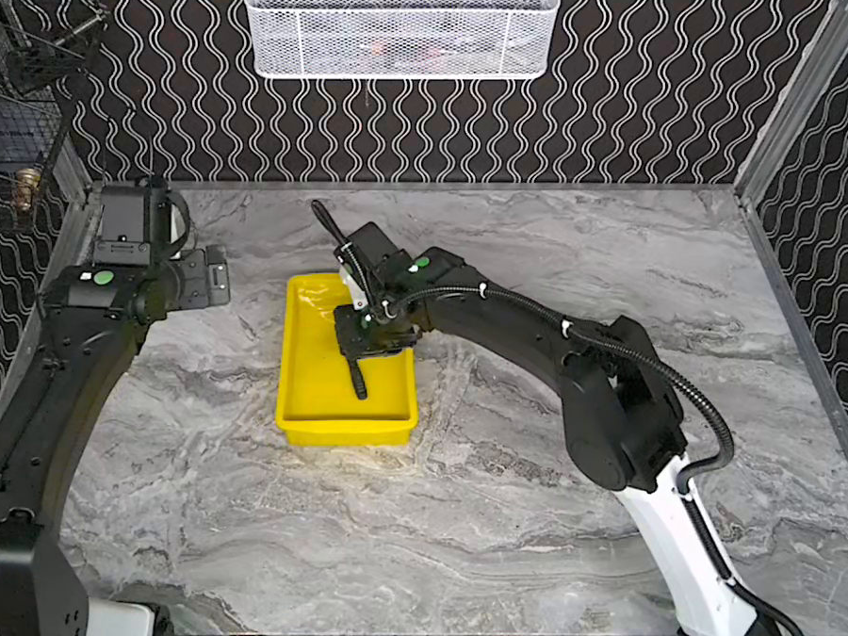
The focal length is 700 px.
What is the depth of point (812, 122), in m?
1.10
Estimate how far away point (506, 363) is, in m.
0.66
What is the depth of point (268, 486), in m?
0.90
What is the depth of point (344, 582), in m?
0.83
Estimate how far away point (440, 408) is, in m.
0.96
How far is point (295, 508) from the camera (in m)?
0.89
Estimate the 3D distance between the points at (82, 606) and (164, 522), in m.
0.41
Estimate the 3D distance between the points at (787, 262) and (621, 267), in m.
0.28
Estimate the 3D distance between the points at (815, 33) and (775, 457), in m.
0.61
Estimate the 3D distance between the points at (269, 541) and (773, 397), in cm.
71.2
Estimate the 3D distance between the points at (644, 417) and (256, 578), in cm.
49.7
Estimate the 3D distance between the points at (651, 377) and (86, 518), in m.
0.69
